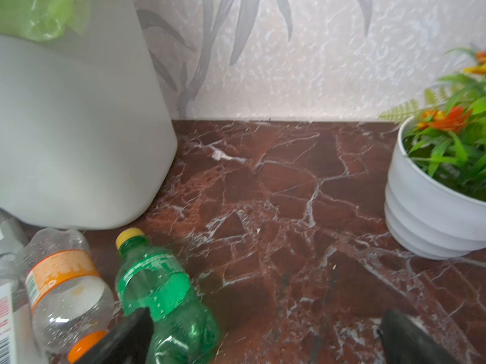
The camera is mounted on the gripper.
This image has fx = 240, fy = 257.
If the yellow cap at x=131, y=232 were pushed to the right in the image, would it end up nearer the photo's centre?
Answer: yes
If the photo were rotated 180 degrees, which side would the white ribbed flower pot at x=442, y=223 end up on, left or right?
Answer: left
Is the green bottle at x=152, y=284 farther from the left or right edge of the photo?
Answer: right
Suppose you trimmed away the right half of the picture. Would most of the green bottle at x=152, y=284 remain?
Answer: yes
